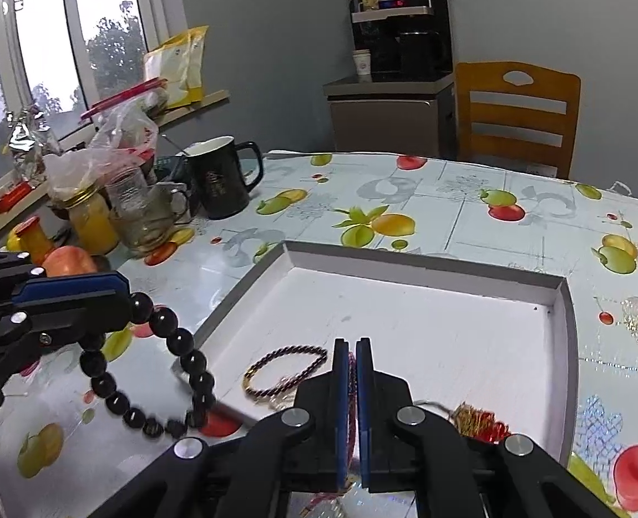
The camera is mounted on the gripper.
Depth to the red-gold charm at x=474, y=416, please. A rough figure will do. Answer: Approximately 0.20 m
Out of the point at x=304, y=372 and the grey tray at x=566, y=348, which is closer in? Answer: The grey tray at x=566, y=348
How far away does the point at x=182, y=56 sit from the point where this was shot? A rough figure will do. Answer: Approximately 0.93 m
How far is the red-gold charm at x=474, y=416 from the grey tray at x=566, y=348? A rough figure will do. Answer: Approximately 0.09 m
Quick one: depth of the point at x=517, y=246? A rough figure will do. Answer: Approximately 0.35 m
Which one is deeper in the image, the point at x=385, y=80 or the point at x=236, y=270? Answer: The point at x=385, y=80
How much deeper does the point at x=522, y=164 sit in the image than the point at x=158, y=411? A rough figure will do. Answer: Approximately 0.73 m
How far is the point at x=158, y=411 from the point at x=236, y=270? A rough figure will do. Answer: Approximately 0.20 m
